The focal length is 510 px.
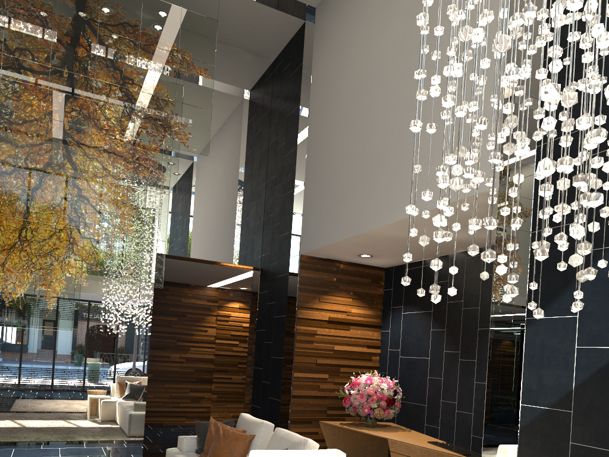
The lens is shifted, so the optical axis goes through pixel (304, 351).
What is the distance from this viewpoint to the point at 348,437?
6418 mm

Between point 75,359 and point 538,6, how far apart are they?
6008mm

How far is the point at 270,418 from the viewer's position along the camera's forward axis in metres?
7.00

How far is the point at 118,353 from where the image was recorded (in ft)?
22.4

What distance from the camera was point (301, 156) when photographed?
661 centimetres

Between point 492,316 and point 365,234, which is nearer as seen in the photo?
point 492,316

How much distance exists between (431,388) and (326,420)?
1432 mm

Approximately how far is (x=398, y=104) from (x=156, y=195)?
300 centimetres

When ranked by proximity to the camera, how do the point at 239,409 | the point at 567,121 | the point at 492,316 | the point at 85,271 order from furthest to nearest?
the point at 239,409 → the point at 85,271 → the point at 492,316 → the point at 567,121

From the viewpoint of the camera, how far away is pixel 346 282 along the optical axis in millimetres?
6748

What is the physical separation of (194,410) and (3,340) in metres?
4.46

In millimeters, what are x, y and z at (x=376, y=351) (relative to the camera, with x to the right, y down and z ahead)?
(975, -5, 6975)

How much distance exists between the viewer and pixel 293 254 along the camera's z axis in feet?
21.8

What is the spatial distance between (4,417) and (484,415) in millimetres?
5617

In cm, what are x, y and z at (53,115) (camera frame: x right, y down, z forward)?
(-275, -258, 561)

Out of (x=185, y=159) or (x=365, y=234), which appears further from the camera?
(x=185, y=159)

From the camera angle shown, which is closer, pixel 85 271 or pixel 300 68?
pixel 85 271

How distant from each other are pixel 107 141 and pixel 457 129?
13.0 feet

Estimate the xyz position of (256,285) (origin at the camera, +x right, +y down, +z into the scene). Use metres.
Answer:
(-0.73, -1.01, 7.80)

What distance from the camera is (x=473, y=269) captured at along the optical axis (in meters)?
5.54

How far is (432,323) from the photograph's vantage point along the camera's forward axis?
6081mm

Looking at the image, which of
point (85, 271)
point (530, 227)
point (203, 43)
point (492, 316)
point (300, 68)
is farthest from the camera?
point (300, 68)

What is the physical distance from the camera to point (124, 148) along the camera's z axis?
5.93 m
